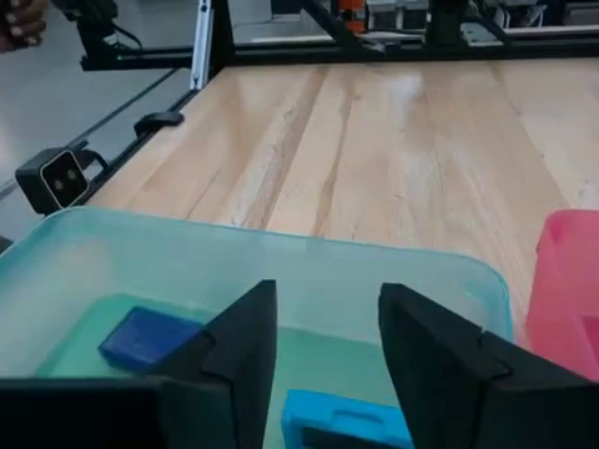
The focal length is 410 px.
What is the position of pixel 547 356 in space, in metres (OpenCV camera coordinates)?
(0.118, 0.063, 0.194)

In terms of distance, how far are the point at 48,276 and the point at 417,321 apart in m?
0.23

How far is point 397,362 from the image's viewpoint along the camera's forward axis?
91 mm

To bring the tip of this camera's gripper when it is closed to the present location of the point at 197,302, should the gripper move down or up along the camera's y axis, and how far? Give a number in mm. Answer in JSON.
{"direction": "down", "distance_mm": 32}

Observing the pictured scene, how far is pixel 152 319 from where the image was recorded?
0.25m

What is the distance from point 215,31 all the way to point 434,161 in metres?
0.45

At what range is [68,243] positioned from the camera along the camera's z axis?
0.803ft

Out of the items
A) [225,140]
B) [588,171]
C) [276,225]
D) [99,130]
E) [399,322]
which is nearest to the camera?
[399,322]

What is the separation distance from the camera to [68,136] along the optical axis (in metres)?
2.51

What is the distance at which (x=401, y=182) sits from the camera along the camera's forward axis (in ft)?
1.19

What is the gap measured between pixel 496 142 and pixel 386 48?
0.30 metres

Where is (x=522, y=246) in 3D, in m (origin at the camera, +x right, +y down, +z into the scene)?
(0.157, 0.015, 0.287)

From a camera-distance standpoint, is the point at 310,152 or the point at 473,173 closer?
the point at 473,173

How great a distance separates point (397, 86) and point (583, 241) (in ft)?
1.28

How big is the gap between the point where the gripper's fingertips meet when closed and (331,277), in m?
0.11

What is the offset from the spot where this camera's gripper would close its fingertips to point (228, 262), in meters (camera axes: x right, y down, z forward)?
(-0.048, 0.003, 0.121)

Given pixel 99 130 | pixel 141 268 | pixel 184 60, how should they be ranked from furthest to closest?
1. pixel 99 130
2. pixel 184 60
3. pixel 141 268

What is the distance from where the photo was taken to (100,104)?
2929mm

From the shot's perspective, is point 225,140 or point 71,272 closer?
point 71,272

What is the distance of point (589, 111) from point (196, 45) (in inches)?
20.80

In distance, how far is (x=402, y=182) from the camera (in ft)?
1.19

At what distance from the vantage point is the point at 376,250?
19.6 cm

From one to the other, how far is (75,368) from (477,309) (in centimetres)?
22.4

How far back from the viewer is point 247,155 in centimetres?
42.6

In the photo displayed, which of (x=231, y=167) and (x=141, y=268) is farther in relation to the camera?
(x=231, y=167)

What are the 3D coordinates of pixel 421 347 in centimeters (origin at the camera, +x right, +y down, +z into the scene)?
(2.3, 2.4, 7.9)

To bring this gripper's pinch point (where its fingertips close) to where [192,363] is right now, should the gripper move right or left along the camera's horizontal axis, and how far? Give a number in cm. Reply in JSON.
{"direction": "left", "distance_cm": 2.4}
